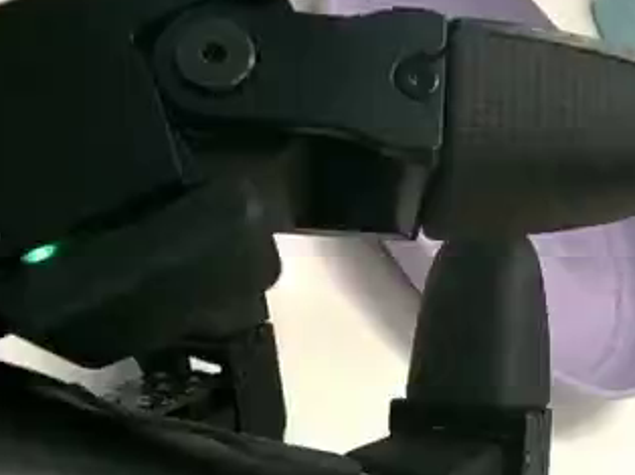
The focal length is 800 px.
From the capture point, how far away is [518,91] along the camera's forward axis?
0.07 meters

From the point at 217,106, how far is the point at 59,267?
0.72 inches

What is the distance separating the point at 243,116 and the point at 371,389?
6.59 inches

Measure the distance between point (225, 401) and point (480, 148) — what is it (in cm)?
6.6

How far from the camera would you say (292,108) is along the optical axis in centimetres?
7.0

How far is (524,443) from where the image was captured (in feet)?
0.38

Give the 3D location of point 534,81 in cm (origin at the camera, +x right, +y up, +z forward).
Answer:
(2.1, 1.5, 7.6)

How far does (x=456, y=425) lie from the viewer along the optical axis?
124mm

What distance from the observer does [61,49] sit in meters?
0.07

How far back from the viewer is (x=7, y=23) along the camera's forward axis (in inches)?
2.78

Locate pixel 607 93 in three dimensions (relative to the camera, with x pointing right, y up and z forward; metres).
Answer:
(0.029, 0.015, 0.079)

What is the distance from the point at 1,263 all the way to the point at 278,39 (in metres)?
0.03

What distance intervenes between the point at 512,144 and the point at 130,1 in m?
0.04

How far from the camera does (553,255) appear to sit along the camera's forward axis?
0.32 metres

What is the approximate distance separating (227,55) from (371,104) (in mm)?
13

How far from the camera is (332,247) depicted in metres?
0.24

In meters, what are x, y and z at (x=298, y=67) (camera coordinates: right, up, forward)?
(-0.001, 0.015, 0.072)

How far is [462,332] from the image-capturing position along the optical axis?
129 mm
